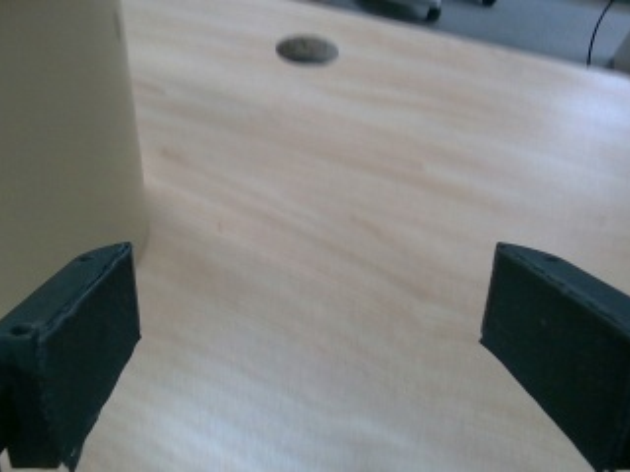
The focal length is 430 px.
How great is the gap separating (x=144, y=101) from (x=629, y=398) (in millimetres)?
286

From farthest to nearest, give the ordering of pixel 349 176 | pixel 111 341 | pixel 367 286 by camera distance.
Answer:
pixel 349 176, pixel 367 286, pixel 111 341

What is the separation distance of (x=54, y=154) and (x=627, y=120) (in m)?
0.35

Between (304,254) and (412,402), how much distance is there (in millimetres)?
79

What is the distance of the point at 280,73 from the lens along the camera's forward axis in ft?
1.02

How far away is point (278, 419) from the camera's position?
0.15 meters

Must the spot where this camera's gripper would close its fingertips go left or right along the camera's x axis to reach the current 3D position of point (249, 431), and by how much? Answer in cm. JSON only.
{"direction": "left", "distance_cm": 2.2}

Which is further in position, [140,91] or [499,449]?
[140,91]

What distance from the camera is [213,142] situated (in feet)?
0.83

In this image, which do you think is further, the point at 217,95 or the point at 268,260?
the point at 217,95

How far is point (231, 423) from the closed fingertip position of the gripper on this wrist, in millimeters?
79

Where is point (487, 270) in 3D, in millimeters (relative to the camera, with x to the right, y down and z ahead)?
(81, 16, 212)

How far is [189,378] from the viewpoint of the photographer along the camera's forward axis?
0.16 meters

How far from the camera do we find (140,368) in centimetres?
16.1

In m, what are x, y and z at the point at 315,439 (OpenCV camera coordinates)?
(0.000, 0.073, 0.153)

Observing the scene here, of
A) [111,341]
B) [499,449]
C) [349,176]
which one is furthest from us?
[349,176]

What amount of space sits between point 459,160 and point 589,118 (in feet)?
0.38

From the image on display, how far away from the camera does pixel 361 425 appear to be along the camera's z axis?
0.518 feet

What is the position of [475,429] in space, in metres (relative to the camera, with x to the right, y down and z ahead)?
(0.058, 0.071, 0.162)

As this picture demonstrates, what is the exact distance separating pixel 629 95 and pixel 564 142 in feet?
0.31

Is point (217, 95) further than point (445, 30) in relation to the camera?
No

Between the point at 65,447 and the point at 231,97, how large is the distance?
0.847 ft

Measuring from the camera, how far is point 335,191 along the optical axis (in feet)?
0.78

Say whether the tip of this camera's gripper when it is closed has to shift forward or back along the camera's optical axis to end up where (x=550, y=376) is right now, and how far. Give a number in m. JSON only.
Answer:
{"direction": "back", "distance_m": 0.031}

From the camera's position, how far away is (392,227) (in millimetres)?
224

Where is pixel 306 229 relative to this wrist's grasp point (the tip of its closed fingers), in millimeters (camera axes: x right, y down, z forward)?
(-3, -10, 104)

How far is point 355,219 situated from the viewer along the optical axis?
0.22m
